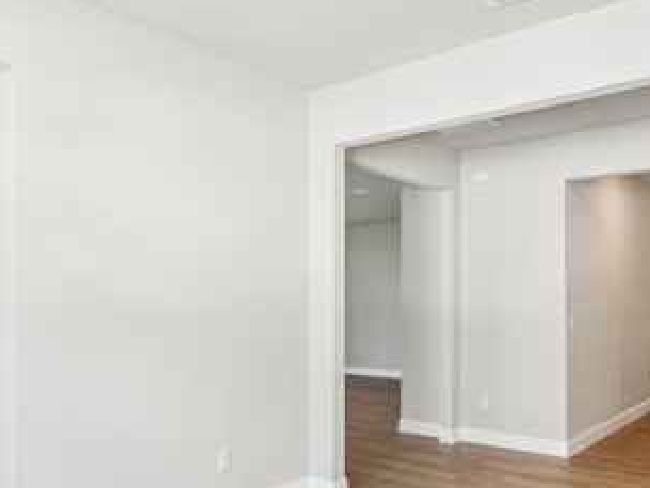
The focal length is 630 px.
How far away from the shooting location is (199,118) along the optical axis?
146 inches

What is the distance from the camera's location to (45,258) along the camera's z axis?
298 centimetres

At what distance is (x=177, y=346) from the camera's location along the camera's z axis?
3453 millimetres

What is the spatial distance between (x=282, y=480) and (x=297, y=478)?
139 mm

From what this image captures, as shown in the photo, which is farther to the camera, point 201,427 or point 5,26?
point 201,427

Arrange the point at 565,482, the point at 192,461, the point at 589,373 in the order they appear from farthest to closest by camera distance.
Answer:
the point at 589,373 → the point at 565,482 → the point at 192,461

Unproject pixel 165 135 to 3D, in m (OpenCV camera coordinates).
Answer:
(-0.84, -0.56, 3.52)

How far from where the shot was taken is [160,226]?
3.44 metres

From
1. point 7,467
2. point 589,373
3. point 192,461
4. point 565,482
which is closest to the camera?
point 7,467

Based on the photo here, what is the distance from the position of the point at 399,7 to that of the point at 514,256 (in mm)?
3029

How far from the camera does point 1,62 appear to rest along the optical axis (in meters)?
2.96

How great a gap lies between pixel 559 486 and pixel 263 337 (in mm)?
2365

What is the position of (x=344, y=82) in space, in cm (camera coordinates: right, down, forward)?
(14, -103, 423)

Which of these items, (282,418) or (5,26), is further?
(282,418)

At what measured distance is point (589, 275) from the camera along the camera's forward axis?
563cm

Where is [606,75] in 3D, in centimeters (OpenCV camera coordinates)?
(136, -80, 305)

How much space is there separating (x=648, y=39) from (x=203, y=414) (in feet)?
9.76

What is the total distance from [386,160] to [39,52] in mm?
2708

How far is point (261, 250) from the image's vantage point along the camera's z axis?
3.98 meters

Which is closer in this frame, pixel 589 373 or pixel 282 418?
pixel 282 418

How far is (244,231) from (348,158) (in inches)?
52.2

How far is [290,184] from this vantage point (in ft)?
13.9

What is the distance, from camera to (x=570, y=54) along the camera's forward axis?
3.18 meters
